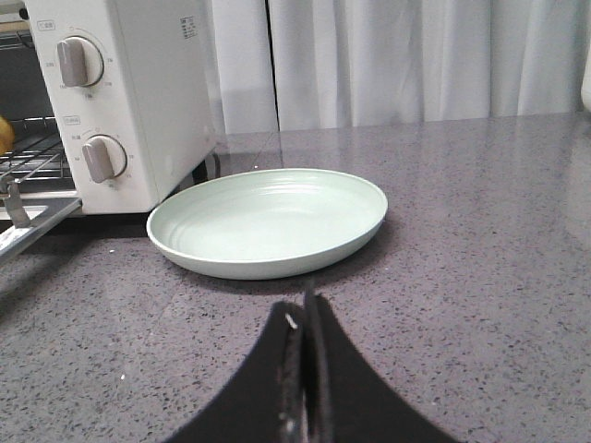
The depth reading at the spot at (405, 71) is 70.7 cm.
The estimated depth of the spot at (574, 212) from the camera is 38.3 cm.
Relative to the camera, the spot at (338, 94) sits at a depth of 71.9 cm.
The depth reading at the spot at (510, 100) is 71.1 cm.
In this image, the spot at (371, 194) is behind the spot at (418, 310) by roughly 12.5 cm.
